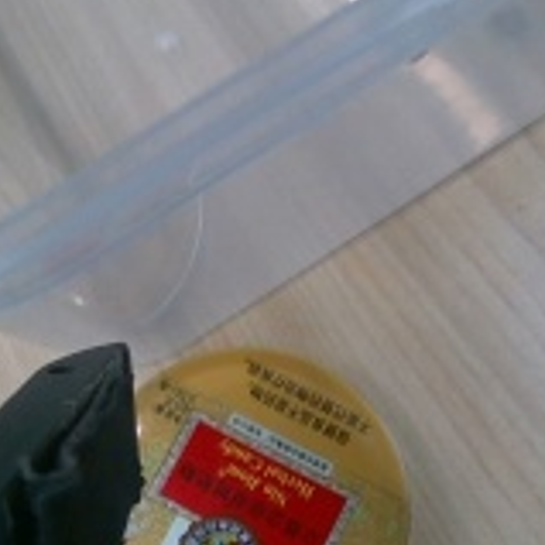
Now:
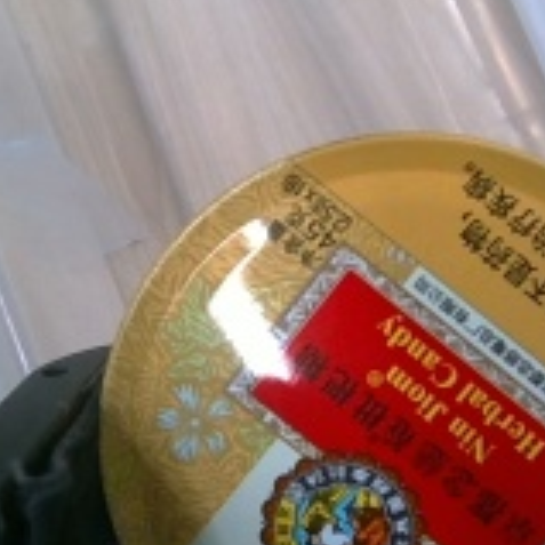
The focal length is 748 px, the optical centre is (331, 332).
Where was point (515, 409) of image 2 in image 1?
moved
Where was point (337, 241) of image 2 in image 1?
moved
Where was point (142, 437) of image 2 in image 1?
moved
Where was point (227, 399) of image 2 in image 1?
moved
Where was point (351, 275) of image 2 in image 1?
moved
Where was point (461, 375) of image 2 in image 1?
moved
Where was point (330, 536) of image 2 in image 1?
moved
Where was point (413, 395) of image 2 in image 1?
moved
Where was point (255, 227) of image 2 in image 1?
moved
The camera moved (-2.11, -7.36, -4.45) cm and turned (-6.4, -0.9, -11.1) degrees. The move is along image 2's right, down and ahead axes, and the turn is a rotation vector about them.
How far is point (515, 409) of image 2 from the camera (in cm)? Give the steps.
Same point in image 1: it moved, so can't triangulate
Depth by eye ~ 7.3 cm
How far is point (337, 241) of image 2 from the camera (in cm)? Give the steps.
Same point in image 1: it moved, so can't triangulate
Depth by eye ~ 7.2 cm
